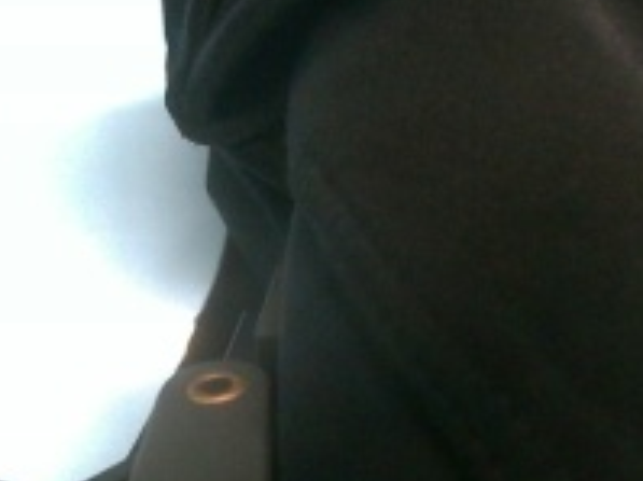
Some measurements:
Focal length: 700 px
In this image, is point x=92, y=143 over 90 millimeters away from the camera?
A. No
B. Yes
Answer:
B
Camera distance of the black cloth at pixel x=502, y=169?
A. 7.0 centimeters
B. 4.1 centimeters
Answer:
A
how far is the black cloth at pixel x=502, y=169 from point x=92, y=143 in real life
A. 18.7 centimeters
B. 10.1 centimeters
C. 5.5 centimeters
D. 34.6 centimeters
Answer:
B
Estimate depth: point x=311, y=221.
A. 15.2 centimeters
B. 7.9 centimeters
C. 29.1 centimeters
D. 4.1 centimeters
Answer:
B
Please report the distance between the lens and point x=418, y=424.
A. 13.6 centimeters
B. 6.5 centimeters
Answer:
B
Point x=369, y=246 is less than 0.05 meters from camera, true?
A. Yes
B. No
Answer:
B
